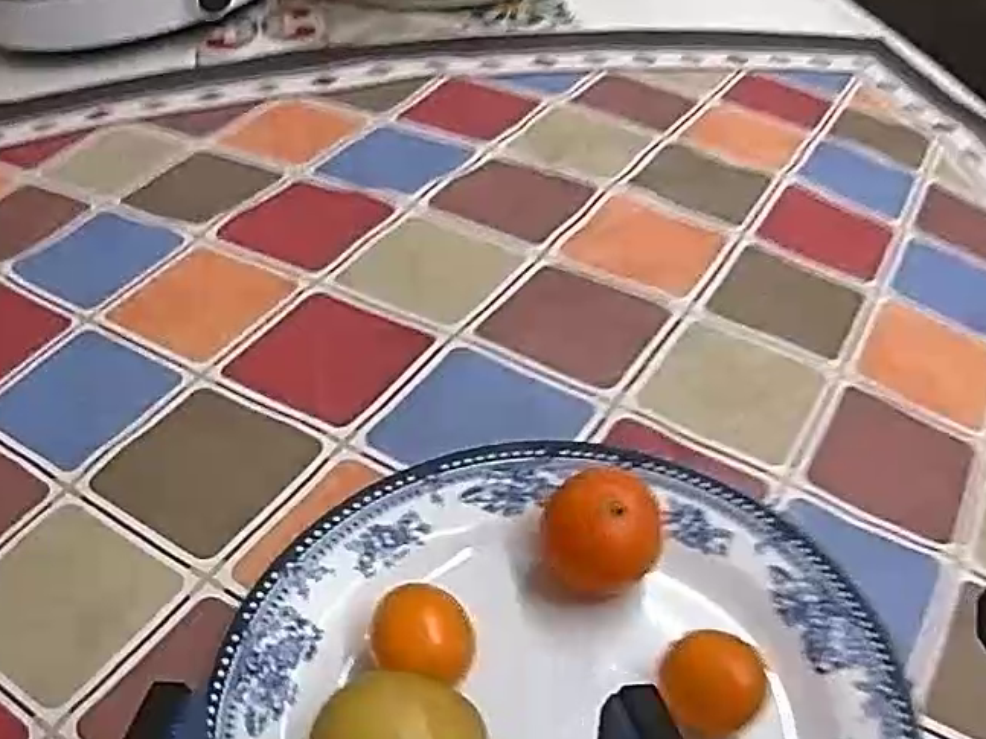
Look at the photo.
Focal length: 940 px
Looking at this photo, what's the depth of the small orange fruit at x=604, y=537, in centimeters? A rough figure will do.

29 cm

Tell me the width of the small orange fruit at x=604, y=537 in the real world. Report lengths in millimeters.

39 mm

